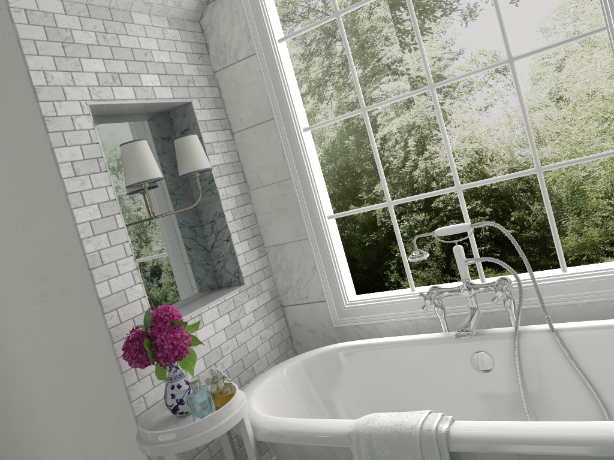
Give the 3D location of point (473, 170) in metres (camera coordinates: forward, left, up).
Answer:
(7.59, -2.39, 0.53)

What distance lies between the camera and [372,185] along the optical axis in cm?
841

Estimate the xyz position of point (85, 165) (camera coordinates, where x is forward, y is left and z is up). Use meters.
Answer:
(2.34, 0.98, 0.19)

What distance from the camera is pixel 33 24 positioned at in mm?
2271

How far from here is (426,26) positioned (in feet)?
24.7

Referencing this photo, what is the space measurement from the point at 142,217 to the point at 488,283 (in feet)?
5.78

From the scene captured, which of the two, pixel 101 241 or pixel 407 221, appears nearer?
pixel 101 241

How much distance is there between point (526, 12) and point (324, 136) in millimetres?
3407

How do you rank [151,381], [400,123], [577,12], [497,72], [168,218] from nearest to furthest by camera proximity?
[151,381], [168,218], [577,12], [497,72], [400,123]

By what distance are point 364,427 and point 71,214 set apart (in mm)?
1462

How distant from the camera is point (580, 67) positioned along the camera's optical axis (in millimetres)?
6696

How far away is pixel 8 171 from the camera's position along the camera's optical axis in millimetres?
2415

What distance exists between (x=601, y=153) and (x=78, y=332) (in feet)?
8.04

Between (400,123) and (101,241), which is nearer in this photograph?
(101,241)

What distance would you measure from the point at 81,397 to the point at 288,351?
124 centimetres

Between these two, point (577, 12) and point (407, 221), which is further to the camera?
point (407, 221)

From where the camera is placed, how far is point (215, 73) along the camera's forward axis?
3227 millimetres

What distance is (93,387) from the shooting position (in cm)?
241

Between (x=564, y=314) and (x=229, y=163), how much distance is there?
6.44ft

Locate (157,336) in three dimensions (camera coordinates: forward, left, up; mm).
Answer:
(2083, 584, -505)

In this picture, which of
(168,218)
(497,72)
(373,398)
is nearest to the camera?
(373,398)

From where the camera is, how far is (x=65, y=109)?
231cm

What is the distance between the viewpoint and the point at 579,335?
2206 mm
